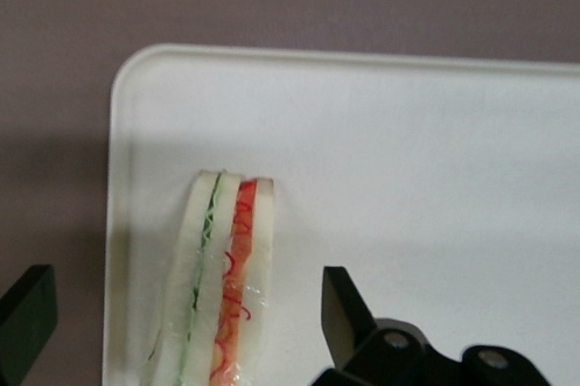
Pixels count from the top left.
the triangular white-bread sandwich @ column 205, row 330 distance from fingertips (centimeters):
7.9
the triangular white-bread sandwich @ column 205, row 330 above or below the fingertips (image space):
below
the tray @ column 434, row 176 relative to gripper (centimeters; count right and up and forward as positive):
[+14.5, +0.1, +12.3]
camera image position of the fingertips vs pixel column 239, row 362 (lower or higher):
higher
